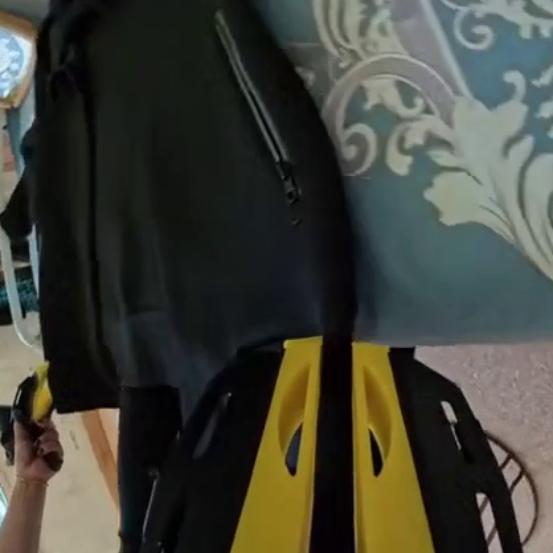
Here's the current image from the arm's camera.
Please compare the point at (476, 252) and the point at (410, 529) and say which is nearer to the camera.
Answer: the point at (410, 529)
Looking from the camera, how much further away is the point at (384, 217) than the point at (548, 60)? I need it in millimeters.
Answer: 64 mm
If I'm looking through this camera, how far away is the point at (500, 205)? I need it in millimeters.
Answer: 131 mm
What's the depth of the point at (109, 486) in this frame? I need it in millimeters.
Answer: 2682 mm
